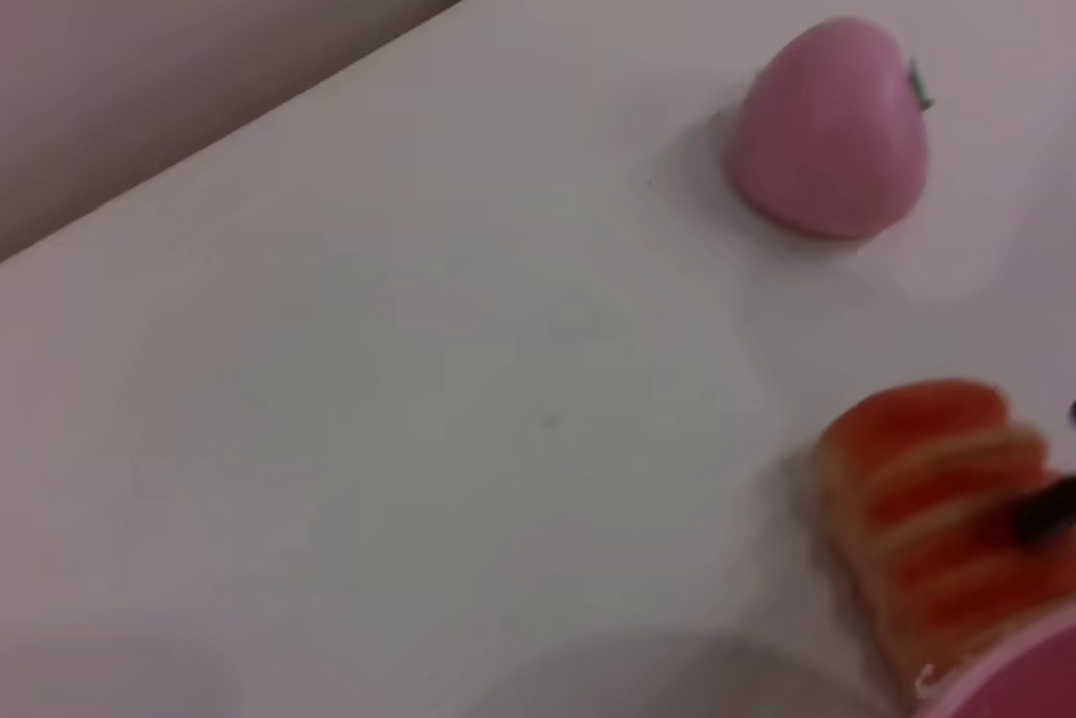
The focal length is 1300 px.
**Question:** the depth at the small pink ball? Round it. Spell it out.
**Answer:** Thirty-nine centimetres

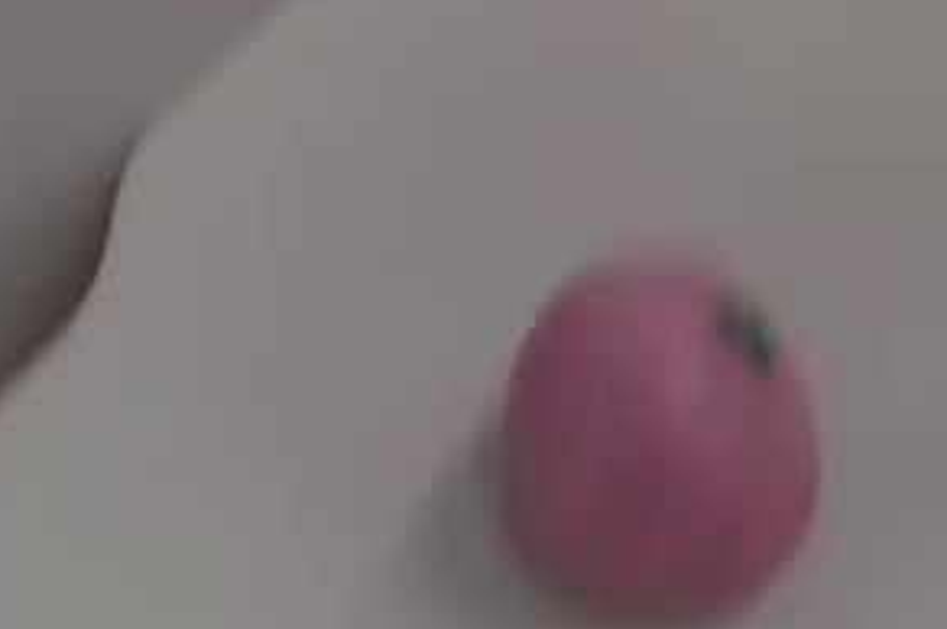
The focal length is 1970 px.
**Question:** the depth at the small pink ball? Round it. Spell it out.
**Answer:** Thirty-five centimetres

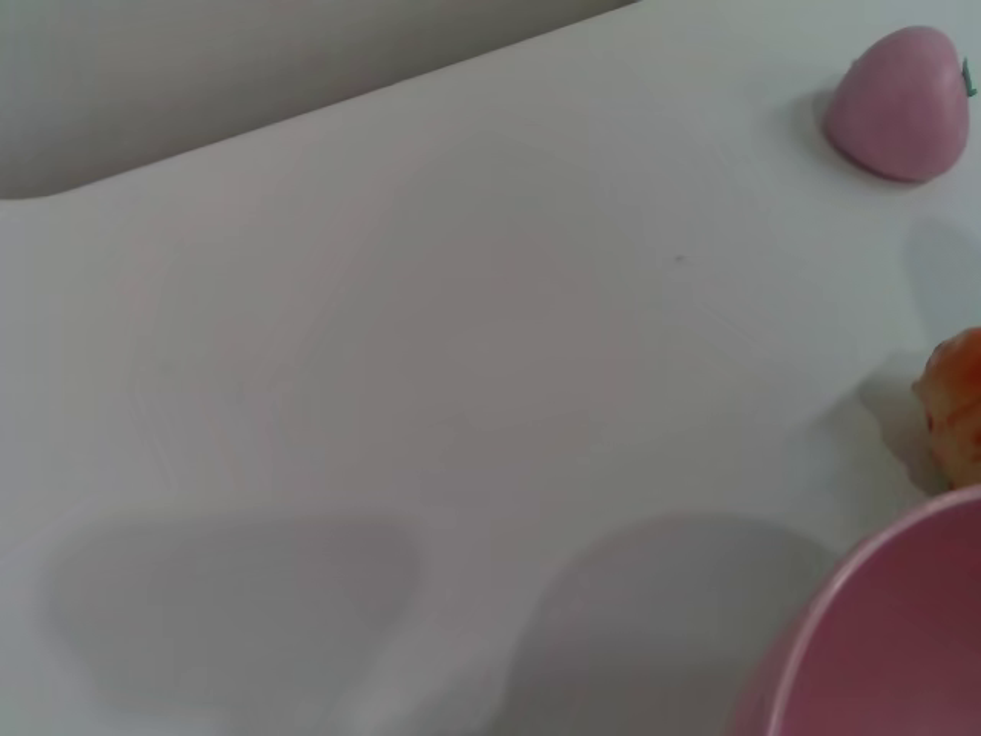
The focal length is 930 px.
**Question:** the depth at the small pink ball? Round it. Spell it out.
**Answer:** Forty centimetres

